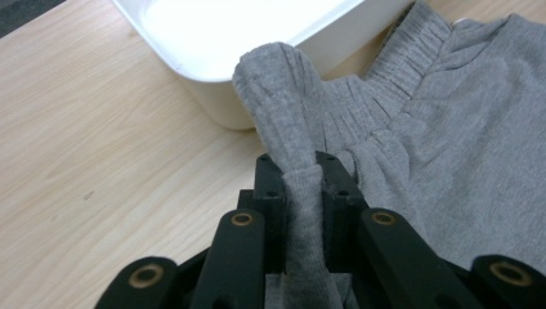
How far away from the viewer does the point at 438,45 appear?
0.250m

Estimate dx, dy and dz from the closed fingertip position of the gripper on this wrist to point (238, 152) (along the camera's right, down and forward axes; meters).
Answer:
(-0.039, -0.009, 0.126)

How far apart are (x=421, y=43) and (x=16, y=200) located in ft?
1.253

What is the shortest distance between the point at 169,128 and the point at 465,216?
0.823 feet

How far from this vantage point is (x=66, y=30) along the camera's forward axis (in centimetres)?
28.8

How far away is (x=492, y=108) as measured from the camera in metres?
0.229

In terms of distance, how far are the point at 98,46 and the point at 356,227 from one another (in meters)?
0.311

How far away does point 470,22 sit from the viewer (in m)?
0.249

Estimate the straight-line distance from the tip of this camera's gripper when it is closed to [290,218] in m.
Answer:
0.028

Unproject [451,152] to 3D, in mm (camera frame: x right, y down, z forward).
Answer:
(143, -2, 222)

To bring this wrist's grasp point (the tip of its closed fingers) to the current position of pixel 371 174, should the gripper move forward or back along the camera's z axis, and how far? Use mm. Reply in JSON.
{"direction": "forward", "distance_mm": 102}

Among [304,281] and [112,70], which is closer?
[304,281]

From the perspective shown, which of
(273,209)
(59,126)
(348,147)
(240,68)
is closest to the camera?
(273,209)

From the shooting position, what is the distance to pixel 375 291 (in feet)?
0.217

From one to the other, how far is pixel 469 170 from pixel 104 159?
30.5cm

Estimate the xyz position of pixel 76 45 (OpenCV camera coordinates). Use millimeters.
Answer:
(-199, -111, 281)

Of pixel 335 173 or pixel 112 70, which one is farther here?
pixel 112 70

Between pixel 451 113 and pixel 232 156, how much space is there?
0.186 meters

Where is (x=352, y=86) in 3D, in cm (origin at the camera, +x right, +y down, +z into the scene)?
(7.0, -6.0, 24.7)

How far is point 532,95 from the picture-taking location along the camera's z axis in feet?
0.743

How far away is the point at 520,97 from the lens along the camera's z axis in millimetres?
227

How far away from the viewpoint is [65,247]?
22.5 centimetres

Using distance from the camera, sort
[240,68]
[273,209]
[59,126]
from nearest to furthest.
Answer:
[273,209] → [240,68] → [59,126]

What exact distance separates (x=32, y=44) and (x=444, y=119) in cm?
40.1

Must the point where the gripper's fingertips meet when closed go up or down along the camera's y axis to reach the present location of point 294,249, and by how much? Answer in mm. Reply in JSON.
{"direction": "down", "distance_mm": 22}

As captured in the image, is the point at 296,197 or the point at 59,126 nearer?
the point at 296,197

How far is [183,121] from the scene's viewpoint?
25.0 centimetres
